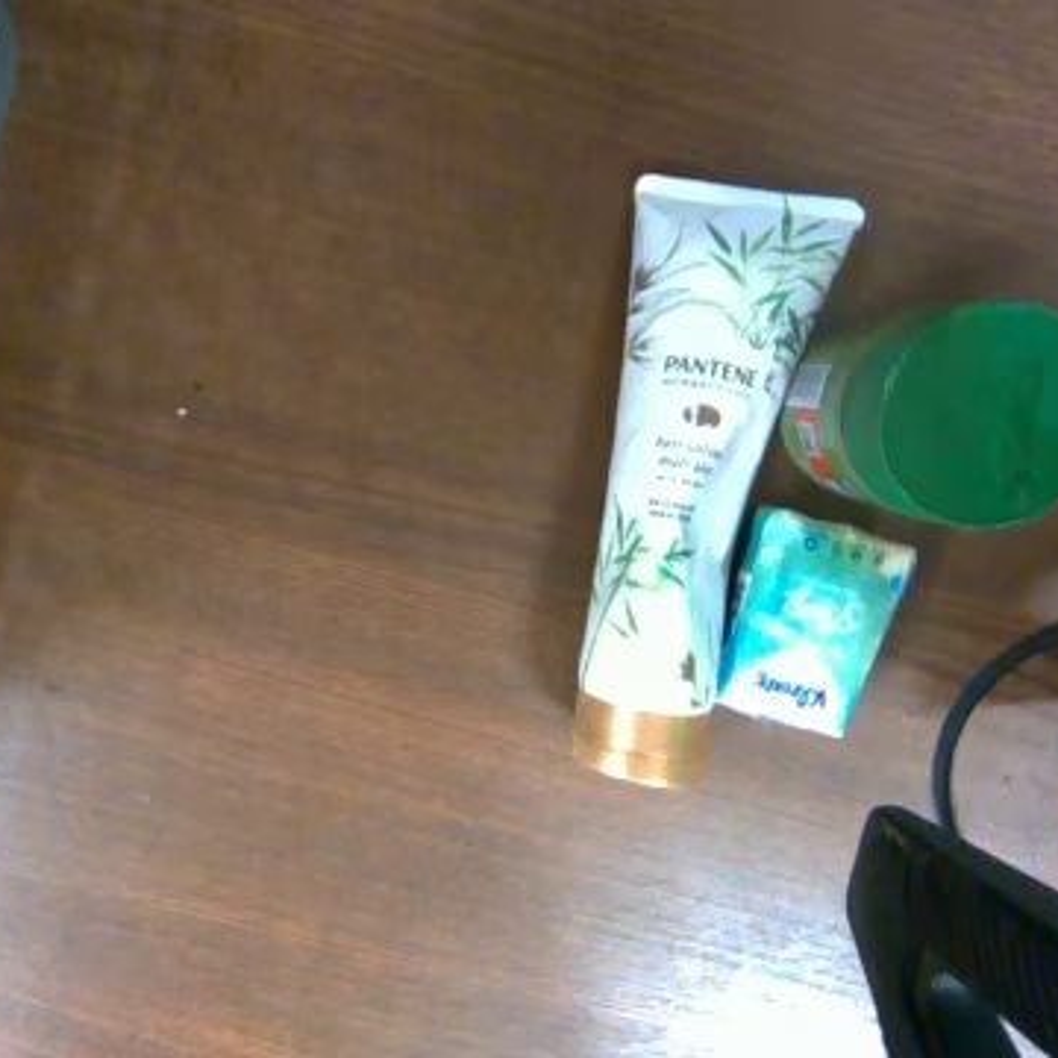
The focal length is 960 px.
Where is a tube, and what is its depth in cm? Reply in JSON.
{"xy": [742, 248], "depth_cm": 32.6}
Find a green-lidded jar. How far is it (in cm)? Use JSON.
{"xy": [950, 407], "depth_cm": 27.3}
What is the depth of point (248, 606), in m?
0.38
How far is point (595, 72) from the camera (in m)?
0.34
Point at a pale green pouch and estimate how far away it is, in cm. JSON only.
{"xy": [827, 574], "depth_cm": 33.5}
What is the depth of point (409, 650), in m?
0.38
